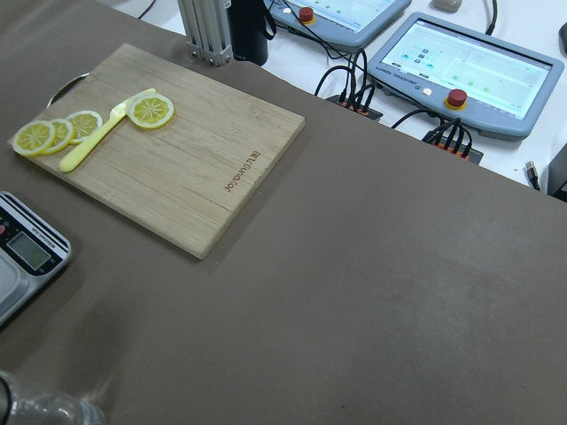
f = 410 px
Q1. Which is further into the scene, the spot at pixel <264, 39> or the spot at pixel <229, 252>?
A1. the spot at pixel <264, 39>

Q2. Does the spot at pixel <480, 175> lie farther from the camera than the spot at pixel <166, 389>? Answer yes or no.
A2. yes

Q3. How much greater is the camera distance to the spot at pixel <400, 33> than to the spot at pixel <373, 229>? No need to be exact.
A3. 0.31 metres

